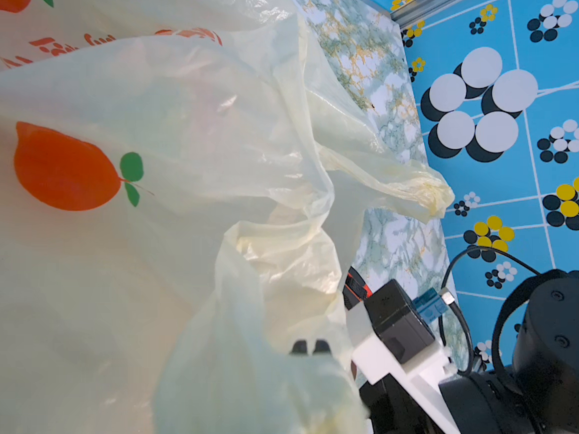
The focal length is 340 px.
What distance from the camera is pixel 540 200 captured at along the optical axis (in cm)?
61.7

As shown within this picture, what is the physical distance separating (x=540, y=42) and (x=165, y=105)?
72.8 cm

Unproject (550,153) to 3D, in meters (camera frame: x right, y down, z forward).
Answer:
(0.486, -0.111, 0.589)

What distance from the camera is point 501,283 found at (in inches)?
27.12

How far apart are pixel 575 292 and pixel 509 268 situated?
57.0 centimetres

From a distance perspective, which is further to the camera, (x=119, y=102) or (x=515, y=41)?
(x=515, y=41)

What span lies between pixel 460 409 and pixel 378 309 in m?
0.084

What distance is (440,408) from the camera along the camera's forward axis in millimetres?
208

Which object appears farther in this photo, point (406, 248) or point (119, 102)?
point (406, 248)

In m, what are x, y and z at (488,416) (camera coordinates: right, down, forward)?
(0.123, 0.113, 0.220)

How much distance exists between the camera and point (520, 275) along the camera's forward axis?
66.6 centimetres

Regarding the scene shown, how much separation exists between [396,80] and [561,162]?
331 millimetres

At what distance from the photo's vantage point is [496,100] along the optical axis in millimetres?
629

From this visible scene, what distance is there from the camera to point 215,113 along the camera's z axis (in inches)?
4.50

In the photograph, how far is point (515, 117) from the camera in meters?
0.614

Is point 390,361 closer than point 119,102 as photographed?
No

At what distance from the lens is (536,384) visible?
0.197 metres

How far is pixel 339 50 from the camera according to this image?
489mm

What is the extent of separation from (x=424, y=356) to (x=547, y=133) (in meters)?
0.601

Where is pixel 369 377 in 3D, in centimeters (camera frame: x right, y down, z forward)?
(4.7, 8.4, 20.6)

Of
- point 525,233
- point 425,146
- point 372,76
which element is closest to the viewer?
point 372,76

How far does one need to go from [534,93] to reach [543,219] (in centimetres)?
22.4

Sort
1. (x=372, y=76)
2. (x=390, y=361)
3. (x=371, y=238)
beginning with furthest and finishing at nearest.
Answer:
(x=372, y=76) → (x=371, y=238) → (x=390, y=361)
